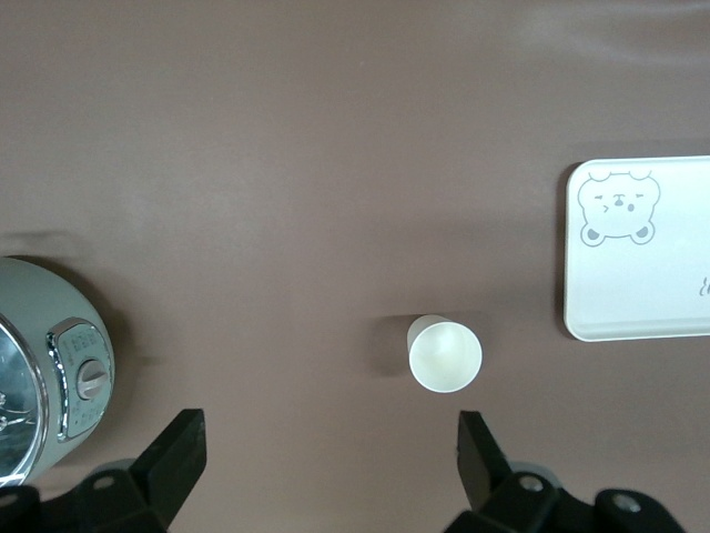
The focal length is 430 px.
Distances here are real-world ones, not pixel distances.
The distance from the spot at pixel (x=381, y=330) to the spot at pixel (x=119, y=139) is 38.0 cm.
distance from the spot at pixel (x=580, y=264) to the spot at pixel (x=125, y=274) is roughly 55.2 cm
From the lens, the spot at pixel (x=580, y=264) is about 52.7 cm away.
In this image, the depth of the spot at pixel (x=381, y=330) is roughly 53.1 cm.
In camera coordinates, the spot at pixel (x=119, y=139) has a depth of 49.2 cm.
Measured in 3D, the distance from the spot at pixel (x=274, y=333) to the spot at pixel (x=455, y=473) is 29.7 cm.
